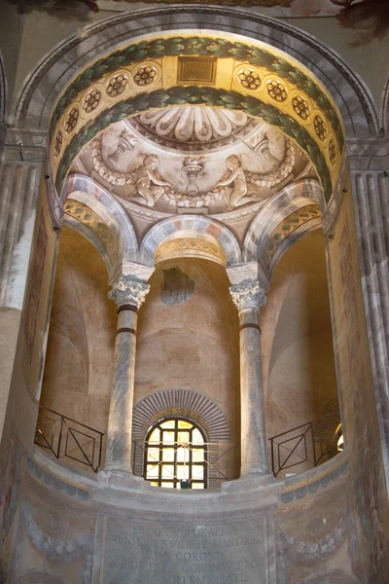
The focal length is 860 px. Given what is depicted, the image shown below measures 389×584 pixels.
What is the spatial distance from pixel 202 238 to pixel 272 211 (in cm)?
142

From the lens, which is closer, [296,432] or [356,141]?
[356,141]

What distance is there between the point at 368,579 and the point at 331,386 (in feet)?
22.0

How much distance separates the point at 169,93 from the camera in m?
13.4

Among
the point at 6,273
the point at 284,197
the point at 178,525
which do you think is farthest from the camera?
the point at 284,197

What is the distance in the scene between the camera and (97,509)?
1195 centimetres

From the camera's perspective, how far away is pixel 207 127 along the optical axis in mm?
15922

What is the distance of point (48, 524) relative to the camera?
11.1 metres

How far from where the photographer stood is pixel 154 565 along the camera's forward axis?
11.9 meters

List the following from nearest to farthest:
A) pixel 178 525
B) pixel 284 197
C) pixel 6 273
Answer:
pixel 6 273 < pixel 178 525 < pixel 284 197

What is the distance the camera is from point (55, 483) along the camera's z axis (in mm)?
11508

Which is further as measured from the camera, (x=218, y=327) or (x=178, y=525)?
(x=218, y=327)

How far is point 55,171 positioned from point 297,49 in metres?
3.85

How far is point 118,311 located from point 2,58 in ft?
15.3

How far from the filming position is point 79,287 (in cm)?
1705

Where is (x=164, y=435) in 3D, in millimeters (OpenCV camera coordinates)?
(-565, 2731, 16312)

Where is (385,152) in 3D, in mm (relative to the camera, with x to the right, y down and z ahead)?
(2516, -1838, 11281)

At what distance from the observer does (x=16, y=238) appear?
10.5 m

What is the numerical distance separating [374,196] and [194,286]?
7147mm

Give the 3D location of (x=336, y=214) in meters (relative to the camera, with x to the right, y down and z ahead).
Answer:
(2.02, -1.10, 12.15)

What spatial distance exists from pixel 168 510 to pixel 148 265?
4.35 m

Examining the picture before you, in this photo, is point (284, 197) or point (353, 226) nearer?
point (353, 226)

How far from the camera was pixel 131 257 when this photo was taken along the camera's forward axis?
580 inches
